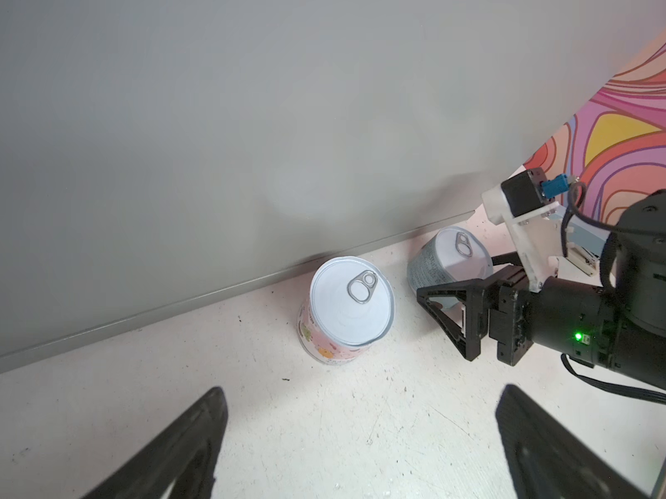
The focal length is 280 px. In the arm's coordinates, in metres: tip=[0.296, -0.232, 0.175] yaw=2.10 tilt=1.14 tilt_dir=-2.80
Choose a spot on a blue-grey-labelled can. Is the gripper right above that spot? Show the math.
Blue-grey-labelled can: at (451, 254)
Where the gripper would land: (279, 441)
Gap right in the picture ~ 0.147 m
Gap up in the picture ~ 0.157 m
Picture right, in the arm's axes = (cos(yaw), sin(yaw)) = (cos(2.10), sin(2.10)) = (-0.505, 0.863)
Picture up, in the arm's axes = (-sin(yaw), cos(yaw)) = (-0.863, -0.505)
Move = gap right * picture right + gap up * picture up = 0.147 * (-0.505, 0.863) + 0.157 * (-0.863, -0.505) = (-0.210, 0.048) m
New position = tip + move = (0.296, -0.232) + (-0.210, 0.048) = (0.086, -0.184) m
Length of the move = sqrt((-0.210)**2 + 0.048**2) = 0.215 m
Lined up (within 0.02 m)? 0.215 >= 0.02, so no
